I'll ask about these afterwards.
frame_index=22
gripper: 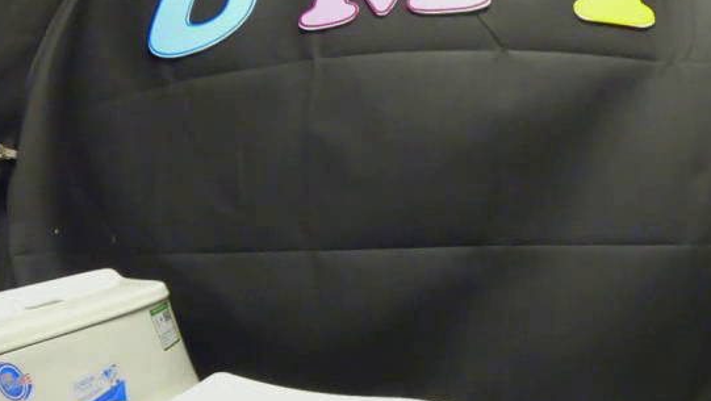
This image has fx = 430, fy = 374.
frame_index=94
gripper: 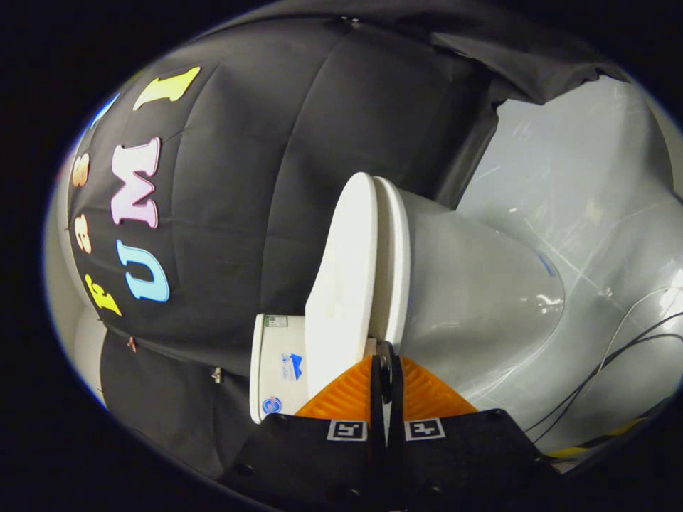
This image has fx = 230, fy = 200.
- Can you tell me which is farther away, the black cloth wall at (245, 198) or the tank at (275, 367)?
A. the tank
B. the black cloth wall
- B. the black cloth wall
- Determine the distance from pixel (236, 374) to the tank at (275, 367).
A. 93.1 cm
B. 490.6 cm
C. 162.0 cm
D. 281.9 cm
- A. 93.1 cm
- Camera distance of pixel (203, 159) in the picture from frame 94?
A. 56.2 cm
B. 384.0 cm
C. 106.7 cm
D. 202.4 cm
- A. 56.2 cm
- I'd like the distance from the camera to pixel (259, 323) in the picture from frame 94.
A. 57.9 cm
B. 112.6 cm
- A. 57.9 cm
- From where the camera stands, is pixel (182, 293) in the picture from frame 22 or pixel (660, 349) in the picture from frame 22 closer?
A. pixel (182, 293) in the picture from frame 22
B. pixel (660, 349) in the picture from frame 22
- B. pixel (660, 349) in the picture from frame 22
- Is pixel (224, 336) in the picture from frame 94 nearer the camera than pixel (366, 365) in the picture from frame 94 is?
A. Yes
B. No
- B. No
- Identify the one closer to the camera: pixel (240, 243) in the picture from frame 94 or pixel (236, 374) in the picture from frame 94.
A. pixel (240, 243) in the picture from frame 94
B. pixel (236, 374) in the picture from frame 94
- A. pixel (240, 243) in the picture from frame 94
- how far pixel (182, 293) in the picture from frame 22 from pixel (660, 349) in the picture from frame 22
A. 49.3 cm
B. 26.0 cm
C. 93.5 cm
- C. 93.5 cm
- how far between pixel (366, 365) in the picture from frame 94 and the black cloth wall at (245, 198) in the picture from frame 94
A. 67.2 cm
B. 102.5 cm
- A. 67.2 cm
